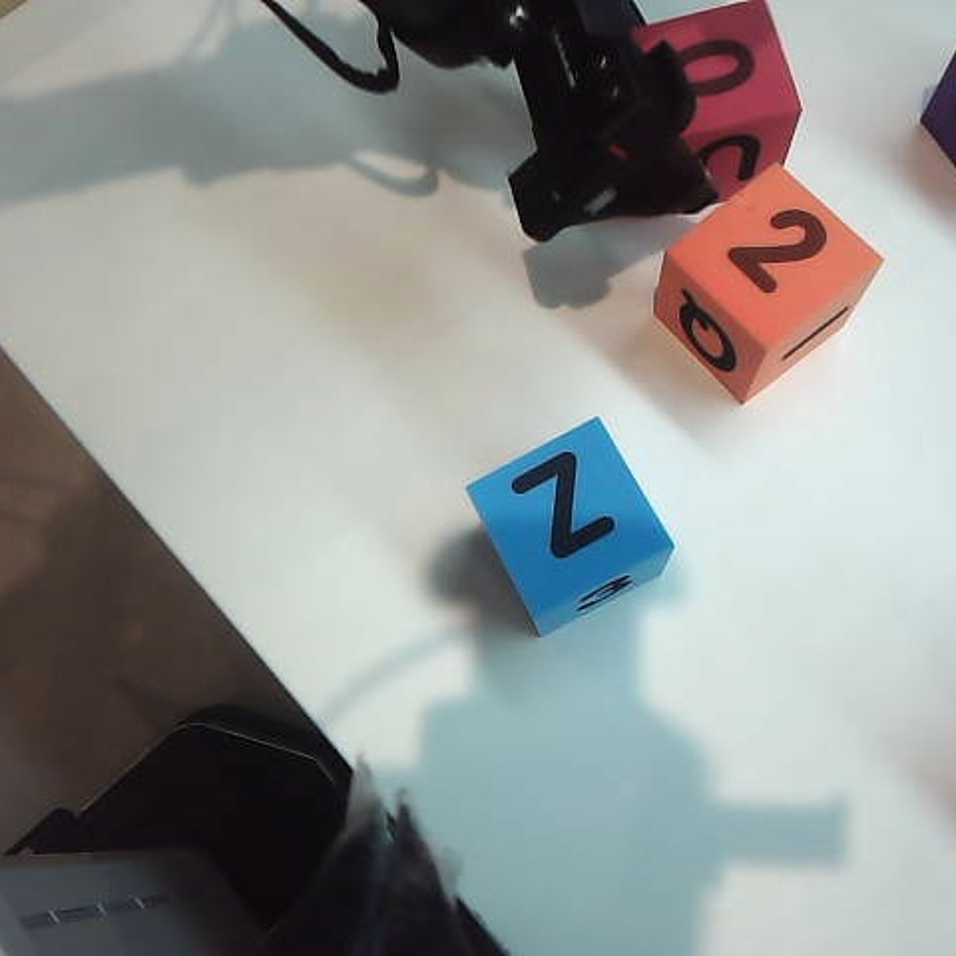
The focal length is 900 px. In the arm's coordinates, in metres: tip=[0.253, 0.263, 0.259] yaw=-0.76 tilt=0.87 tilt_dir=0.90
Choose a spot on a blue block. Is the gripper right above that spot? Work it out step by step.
Blue block: pixel (576, 532)
Going straight down, the gripper lands at: (523, 791)
Gap right in the picture: about 0.020 m
Gap up in the picture: about 0.079 m
Picture right, in the arm's axes = (cos(yaw), sin(yaw)) = (cos(-0.76), sin(-0.76)) = (0.725, -0.689)
Picture up, in the arm's axes = (-sin(yaw), cos(yaw)) = (0.689, 0.725)
Move = gap right * picture right + gap up * picture up = 0.020 * (0.725, -0.689) + 0.079 * (0.689, 0.725) = (0.069, 0.043) m
New position = tip + move = (0.253, 0.263) + (0.069, 0.043) = (0.322, 0.306) m
Length of the move = sqrt(0.069^2 + 0.043^2) = 0.081 m
Lined up (within 0.02 m)? 0.081 >= 0.02, so no
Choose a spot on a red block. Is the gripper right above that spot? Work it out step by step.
Red block: pixel (741, 134)
Going straight down, the gripper lands at: (523, 791)
Gap right in the picture: about 0.081 m
Gap up in the picture: about 0.224 m
Picture right, in the arm's axes = (cos(yaw), sin(yaw)) = (cos(-0.76), sin(-0.76)) = (0.725, -0.689)
Picture up, in the arm's axes = (-sin(yaw), cos(yaw)) = (0.689, 0.725)
Move = gap right * picture right + gap up * picture up = 0.081 * (0.725, -0.689) + 0.224 * (0.689, 0.725) = (0.213, 0.107) m
New position = tip + move = (0.253, 0.263) + (0.213, 0.107) = (0.466, 0.370) m
Length of the move = sqrt(0.213^2 + 0.107^2) = 0.238 m
Lined up (within 0.02 m)? 0.238 >= 0.02, so no
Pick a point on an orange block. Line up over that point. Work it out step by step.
Orange block: pixel (771, 273)
Going straight down, the gripper lands at: (523, 791)
Gap right in the picture: about 0.086 m
Gap up in the picture: about 0.166 m
Picture right, in the arm's axes = (cos(yaw), sin(yaw)) = (cos(-0.76), sin(-0.76)) = (0.725, -0.689)
Picture up, in the arm's axes = (-sin(yaw), cos(yaw)) = (0.689, 0.725)
Move = gap right * picture right + gap up * picture up = 0.086 * (0.725, -0.689) + 0.166 * (0.689, 0.725) = (0.177, 0.061) m
New position = tip + move = (0.253, 0.263) + (0.177, 0.061) = (0.430, 0.324) m
Length of the move = sqrt(0.177^2 + 0.061^2) = 0.187 m
Lined up before moving (within 0.02 m)? 0.187 >= 0.02, so no
